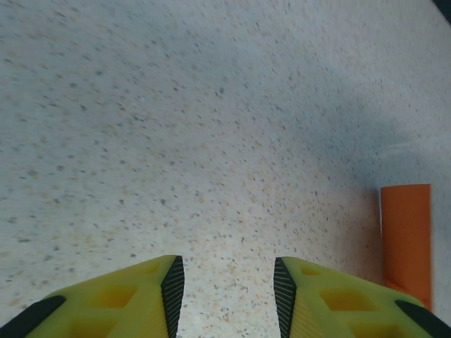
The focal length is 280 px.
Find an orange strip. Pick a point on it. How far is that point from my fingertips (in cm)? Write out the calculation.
Where the fingertips would meet: at (229, 269), depth ≈ 9.3 cm
Orange strip: at (406, 203), depth ≈ 27.1 cm
Ahead = object depth - fingertip depth = 27.1 - 9.3 = 17.8 cm
Right of the fingertips ≈ 17.9 cm
Down from the fingertips ≈ 0.1 cm
Distance = √(ahead² + right² + down²) = √(17.8² + 17.9² + 0.1²) = 25.2 cm
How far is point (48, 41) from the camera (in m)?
0.17
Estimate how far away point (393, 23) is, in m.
0.41
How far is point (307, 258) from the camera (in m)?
0.26
